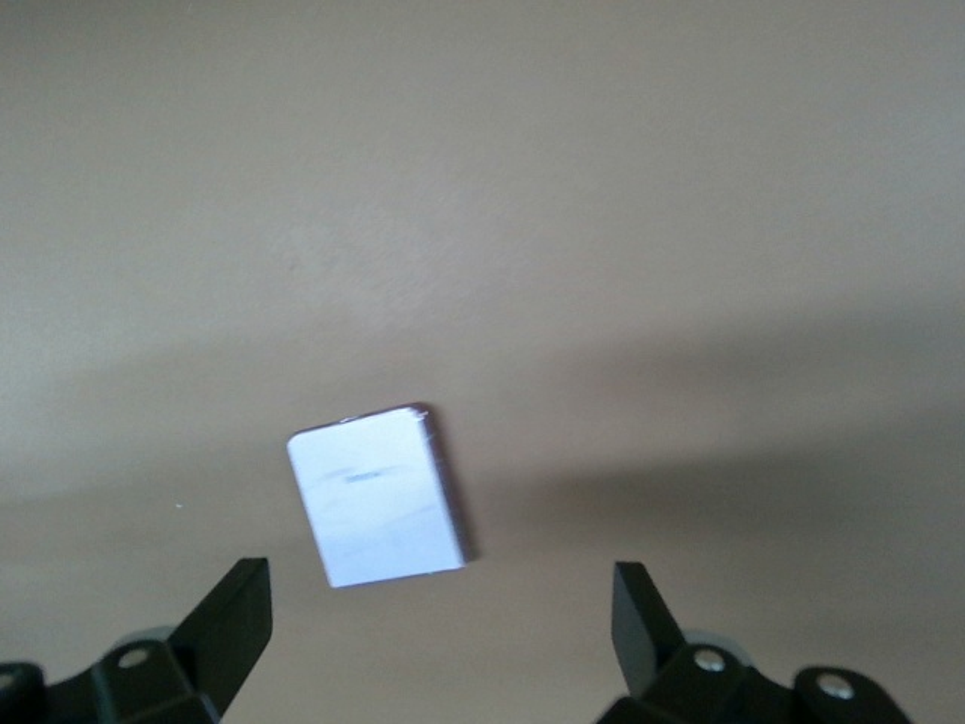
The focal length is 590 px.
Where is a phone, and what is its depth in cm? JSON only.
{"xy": [377, 495], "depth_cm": 29.4}
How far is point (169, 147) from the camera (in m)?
0.31
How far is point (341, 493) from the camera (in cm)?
29.8
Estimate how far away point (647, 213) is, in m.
0.27
